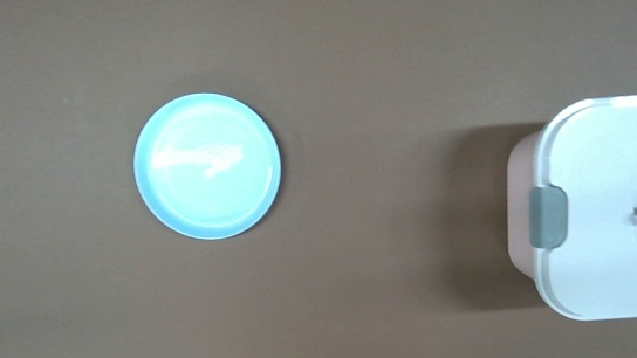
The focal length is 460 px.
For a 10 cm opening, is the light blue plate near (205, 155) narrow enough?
no

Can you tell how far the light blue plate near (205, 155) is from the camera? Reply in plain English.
In camera coordinates, the light blue plate near (205, 155) has a depth of 589 mm.

